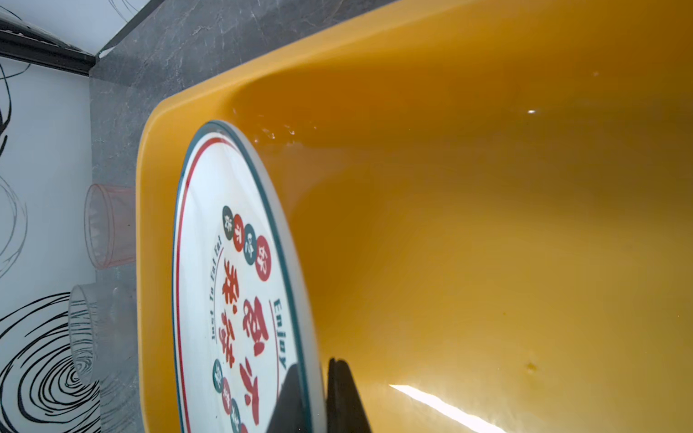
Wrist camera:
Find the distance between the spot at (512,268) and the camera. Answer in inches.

5.7 inches from the camera.

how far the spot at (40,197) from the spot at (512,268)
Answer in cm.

Roughly 70.1 centimetres.

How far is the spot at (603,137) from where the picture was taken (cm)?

It's 12.5 centimetres away.

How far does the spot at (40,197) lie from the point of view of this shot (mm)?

Depth: 485 millimetres.

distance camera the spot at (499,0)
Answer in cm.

That's 8.2 centimetres.

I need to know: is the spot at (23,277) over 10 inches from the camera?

yes

